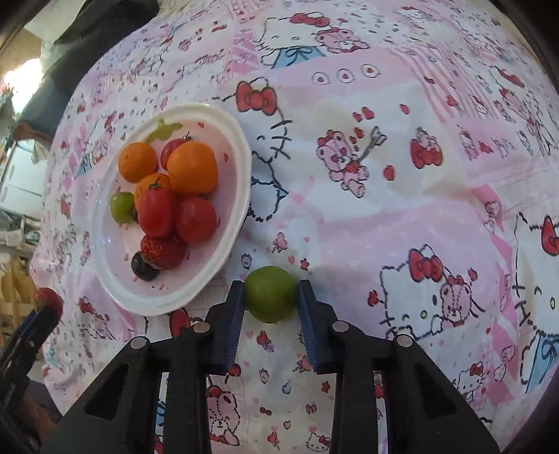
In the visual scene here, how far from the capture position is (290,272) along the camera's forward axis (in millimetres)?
127

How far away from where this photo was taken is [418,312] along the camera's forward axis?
92 mm

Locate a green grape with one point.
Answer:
[270,293]

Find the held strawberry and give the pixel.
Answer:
[47,300]

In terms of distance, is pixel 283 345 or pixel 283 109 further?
pixel 283 109

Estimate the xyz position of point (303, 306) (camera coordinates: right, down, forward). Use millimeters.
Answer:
(16, 35, 98)

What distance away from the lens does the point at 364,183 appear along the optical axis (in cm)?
12.7

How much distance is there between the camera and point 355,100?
128 mm

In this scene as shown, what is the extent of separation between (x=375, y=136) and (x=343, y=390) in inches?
5.64

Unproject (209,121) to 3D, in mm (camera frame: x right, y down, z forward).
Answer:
(-54, -98, 166)

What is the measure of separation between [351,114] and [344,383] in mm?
155

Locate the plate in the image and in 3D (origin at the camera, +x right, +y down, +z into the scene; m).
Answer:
(230, 227), at (-0.026, -0.003, 0.136)

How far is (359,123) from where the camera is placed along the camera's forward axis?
127mm

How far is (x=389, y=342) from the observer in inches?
2.73

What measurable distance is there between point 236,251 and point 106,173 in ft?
0.626

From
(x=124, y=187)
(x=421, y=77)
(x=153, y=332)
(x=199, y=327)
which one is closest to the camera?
(x=199, y=327)

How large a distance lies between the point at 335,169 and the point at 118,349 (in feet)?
0.883

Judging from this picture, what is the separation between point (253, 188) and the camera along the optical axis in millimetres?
153

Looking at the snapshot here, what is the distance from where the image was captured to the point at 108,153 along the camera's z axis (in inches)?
8.11

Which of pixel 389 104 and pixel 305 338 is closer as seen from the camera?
pixel 305 338
